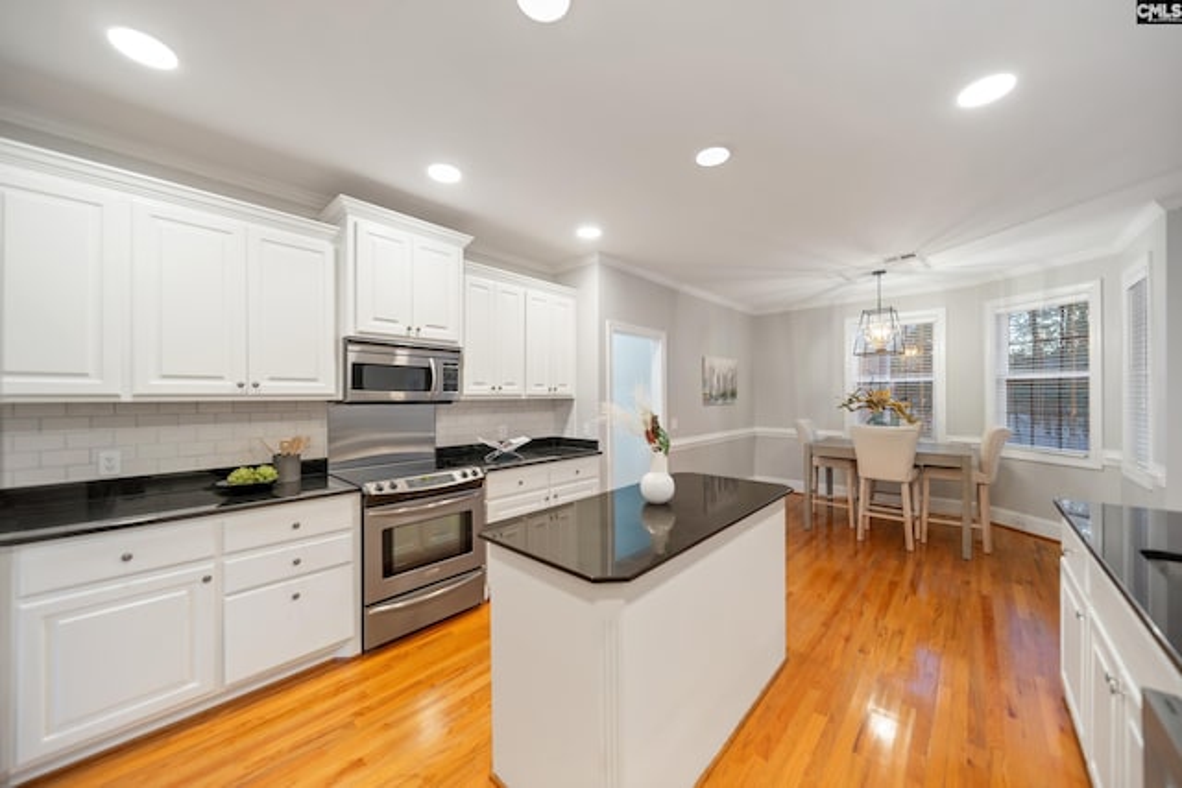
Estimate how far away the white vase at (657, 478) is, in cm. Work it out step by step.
Endpoints: (657, 451), (657, 504)
Actual size ≈ 24.0 cm
Size in pixels = 504 − 451 = 53 px
Focal length ≈ 430 px
Depth = focal length × actual size / size in pixels = 430 × 24.0 / 53 = 194.7 cm
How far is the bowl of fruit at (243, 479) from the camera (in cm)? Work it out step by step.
Endpoints: (215, 483), (278, 478)
Actual size ≈ 32.4 cm
Size in pixels = √((278 − 215)² + (483 − 478)²) = 63 px
Depth = focal length × actual size / size in pixels = 430 × 32.4 / 63 = 221.1 cm
